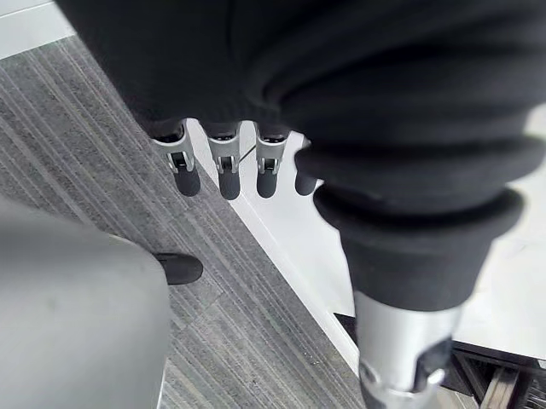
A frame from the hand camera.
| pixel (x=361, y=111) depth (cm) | 4.7 |
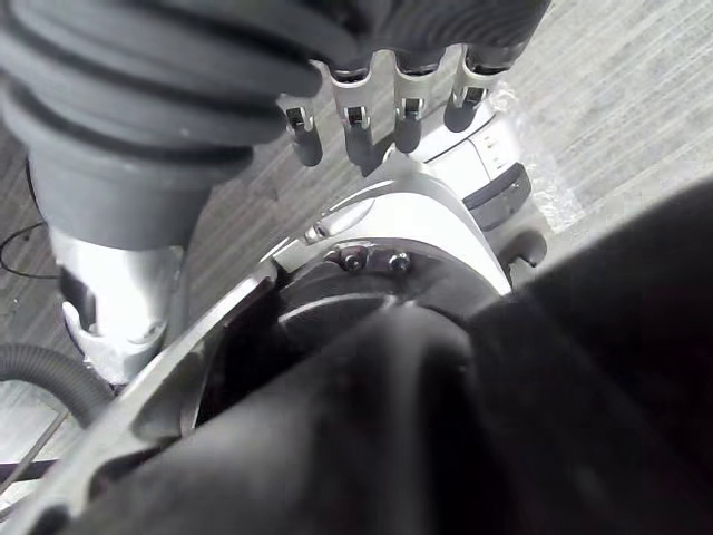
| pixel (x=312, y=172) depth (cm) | 65.9 |
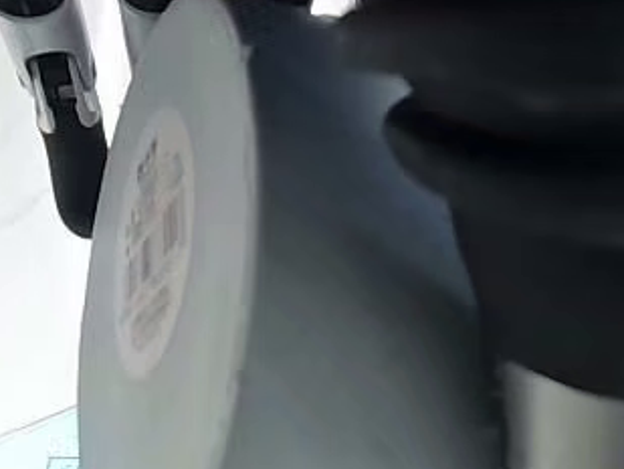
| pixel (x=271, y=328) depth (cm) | 7.1 |
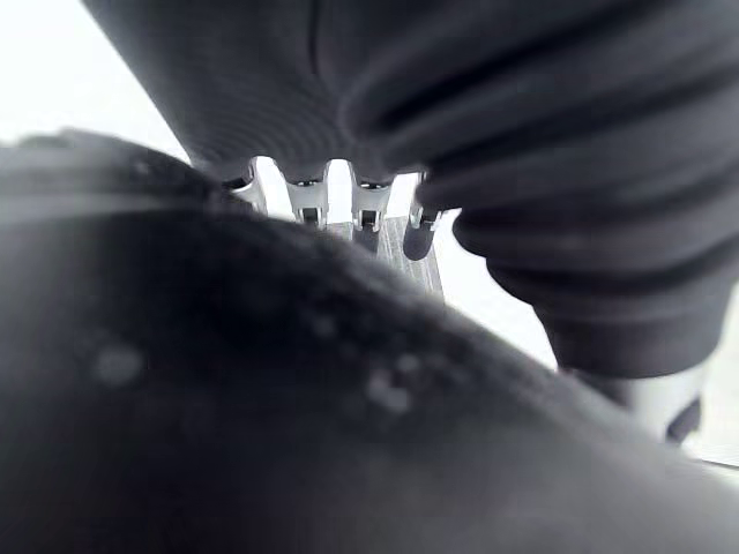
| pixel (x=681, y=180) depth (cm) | 6.3 |
